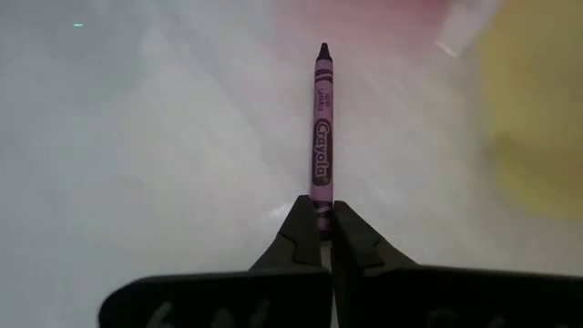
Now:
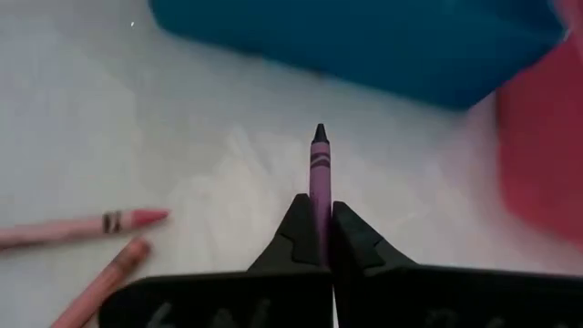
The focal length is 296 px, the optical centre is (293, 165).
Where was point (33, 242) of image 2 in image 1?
out of view
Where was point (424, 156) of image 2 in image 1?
out of view
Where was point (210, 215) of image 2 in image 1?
out of view
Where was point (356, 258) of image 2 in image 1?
on the gripper
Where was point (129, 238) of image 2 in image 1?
out of view
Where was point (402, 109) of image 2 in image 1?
out of view
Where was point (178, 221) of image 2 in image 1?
out of view
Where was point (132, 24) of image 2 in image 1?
out of view
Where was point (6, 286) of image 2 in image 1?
out of view
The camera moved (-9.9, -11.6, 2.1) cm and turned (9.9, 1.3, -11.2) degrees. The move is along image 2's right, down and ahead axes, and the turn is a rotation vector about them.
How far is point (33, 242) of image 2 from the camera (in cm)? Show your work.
Same point in image 1: out of view, so can't triangulate
Depth by eye ≈ 11.6 cm
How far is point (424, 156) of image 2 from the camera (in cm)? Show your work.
Same point in image 1: out of view, so can't triangulate
Depth by eye ≈ 17.8 cm
